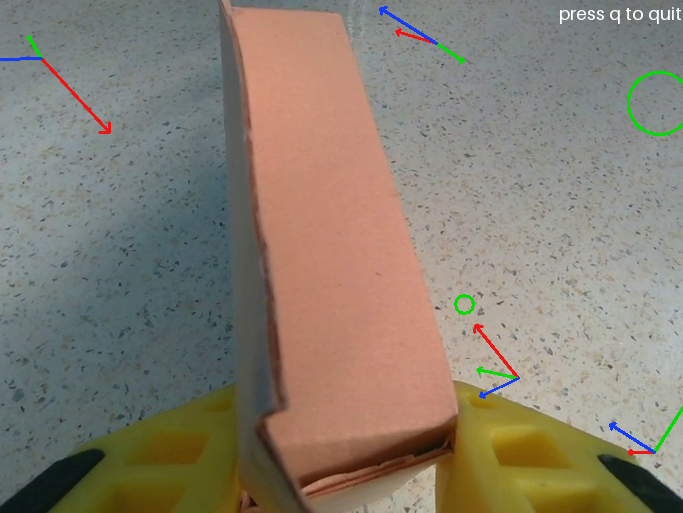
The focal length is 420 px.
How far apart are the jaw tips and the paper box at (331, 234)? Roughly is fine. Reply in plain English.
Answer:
The paper box at (331, 234) lies roughly 4 cm from the fingertips.
